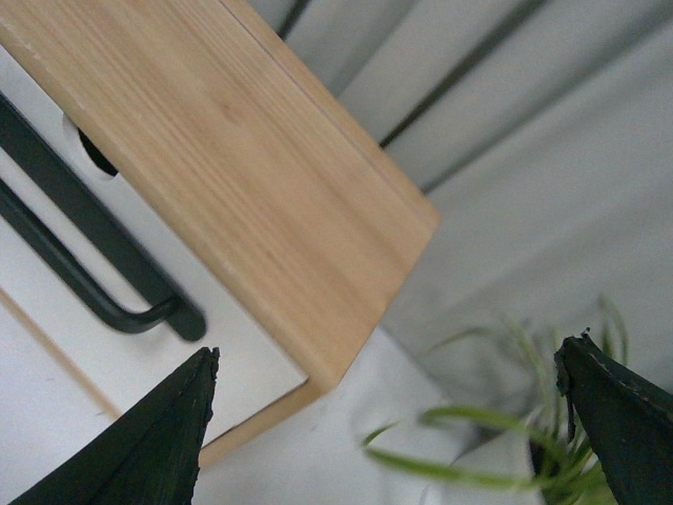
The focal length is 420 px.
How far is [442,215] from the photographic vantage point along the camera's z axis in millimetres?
460

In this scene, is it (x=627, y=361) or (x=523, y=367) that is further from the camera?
(x=523, y=367)

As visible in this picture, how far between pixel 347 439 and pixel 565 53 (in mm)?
416

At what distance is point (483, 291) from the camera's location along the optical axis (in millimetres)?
481

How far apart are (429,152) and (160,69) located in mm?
268

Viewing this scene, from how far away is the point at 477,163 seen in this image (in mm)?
416

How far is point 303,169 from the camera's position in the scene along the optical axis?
0.300m

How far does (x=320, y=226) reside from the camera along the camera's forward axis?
272 mm

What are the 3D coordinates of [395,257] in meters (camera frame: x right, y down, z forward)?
(0.044, 0.000, 0.313)

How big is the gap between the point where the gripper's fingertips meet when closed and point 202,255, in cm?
12.8

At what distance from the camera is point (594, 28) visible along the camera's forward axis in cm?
32.9

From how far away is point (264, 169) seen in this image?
0.881 ft

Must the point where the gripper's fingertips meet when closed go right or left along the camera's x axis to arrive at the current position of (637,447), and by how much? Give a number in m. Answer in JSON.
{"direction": "right", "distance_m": 0.048}

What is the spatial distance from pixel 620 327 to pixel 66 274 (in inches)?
19.15

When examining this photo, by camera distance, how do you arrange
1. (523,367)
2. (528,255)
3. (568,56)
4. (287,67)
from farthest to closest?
(523,367) → (528,255) → (287,67) → (568,56)

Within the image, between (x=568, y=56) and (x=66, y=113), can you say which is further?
(x=568, y=56)

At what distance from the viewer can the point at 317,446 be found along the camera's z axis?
16.44 inches

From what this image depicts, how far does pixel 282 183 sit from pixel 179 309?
10.3cm

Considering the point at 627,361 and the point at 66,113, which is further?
the point at 627,361

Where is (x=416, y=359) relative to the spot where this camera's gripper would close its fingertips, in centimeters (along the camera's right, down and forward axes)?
(10.1, 11.6, 46.9)

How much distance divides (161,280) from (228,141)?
0.097m

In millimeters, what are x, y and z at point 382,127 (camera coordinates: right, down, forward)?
(47, -134, 431)

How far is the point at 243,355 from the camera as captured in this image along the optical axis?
219 mm

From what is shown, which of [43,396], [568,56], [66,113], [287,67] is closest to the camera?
[66,113]

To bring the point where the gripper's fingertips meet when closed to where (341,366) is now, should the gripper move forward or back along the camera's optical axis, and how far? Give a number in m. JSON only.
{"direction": "forward", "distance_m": 0.111}

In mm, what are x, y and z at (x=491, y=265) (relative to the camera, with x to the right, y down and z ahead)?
(171, 9, 463)

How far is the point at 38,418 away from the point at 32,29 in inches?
9.75
